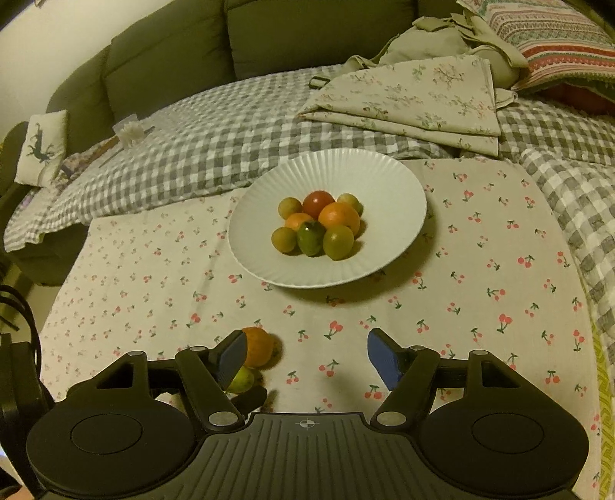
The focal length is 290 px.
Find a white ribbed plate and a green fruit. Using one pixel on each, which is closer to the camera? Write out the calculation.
White ribbed plate: at (389, 191), depth ≈ 30.5 cm
Green fruit: at (338, 240), depth ≈ 26.2 cm
Compare the depths: 26.2 < 30.5
Closer to the camera: green fruit
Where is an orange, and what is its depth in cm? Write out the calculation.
Location: (336, 214)
Opposite edges: (321, 211), (359, 221)
Span in the image = √((359 - 321)² + (221 - 211)²) = 39 px
True span ≈ 4.0 cm
Depth = focal length · true span / span in the image = 290 · 4.0 / 39 = 29.7 cm
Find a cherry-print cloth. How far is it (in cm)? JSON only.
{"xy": [487, 276], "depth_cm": 23.2}
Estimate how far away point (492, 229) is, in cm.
25.3
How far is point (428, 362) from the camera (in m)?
0.08
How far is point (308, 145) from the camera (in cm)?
38.1
